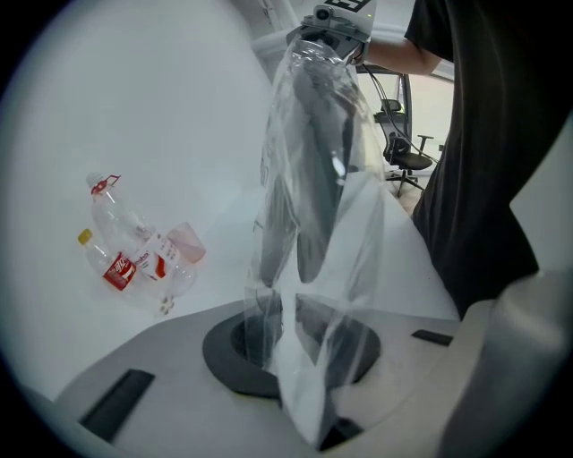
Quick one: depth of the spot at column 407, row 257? 189 mm.
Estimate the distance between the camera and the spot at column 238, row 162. 616 mm.
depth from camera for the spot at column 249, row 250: 317 mm.
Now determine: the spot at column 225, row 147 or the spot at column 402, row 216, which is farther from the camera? The spot at column 225, row 147.
